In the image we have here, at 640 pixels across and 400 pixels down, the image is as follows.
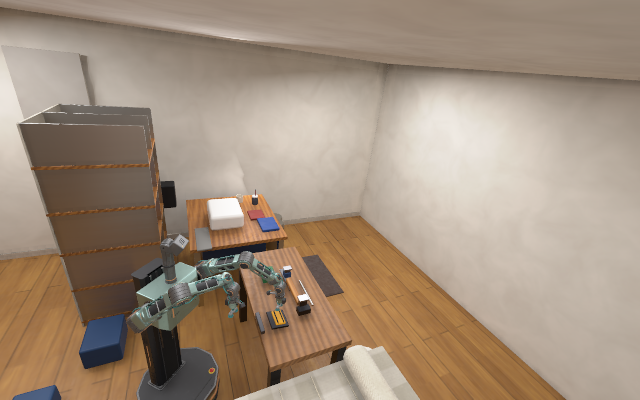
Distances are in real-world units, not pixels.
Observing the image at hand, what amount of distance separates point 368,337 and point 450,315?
45.08 inches

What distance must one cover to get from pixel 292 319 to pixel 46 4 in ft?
8.926

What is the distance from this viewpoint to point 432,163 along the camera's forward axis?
151.82 inches

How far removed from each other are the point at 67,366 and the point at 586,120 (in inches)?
189.42

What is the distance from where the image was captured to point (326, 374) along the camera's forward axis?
193.2cm

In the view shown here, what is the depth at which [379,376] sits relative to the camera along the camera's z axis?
5.853 ft

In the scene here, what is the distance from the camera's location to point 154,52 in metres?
3.220

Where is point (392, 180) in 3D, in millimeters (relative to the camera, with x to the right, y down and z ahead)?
(1176, -316, 4631)

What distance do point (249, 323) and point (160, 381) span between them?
1023mm

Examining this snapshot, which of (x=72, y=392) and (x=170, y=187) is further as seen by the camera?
(x=170, y=187)

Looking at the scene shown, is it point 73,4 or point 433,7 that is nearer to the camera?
point 433,7

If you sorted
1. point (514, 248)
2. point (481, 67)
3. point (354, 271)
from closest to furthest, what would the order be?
point (481, 67) → point (514, 248) → point (354, 271)

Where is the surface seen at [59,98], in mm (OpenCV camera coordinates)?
(-2732, -1064, 2994)

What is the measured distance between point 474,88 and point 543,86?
0.714 m

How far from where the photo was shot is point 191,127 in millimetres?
3704

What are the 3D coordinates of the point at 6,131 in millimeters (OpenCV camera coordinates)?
(-3286, -718, 2993)

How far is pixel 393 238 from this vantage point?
4.730 m

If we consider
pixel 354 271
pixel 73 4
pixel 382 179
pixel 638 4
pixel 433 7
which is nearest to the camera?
pixel 638 4

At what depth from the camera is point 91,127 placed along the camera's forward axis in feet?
7.022

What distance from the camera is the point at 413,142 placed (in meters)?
4.141

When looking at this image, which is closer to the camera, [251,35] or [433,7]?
[433,7]

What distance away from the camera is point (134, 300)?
9.451ft

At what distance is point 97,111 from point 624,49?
371.0 centimetres
